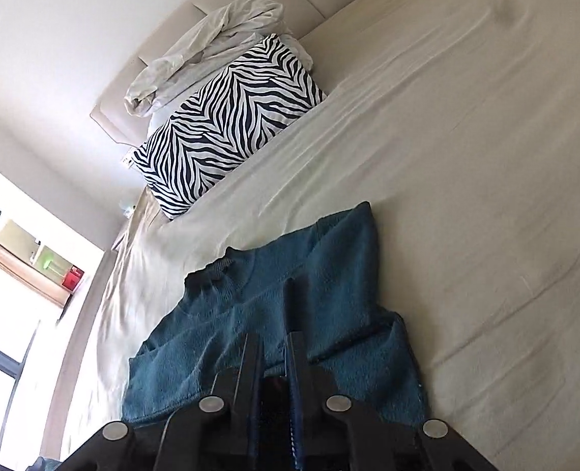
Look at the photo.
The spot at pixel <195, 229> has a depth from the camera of 75 cm.
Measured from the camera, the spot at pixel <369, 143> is 46 cm away.
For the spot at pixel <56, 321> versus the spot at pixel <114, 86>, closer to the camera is the spot at pixel <114, 86>.
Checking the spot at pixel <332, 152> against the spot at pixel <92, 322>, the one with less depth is the spot at pixel <332, 152>.
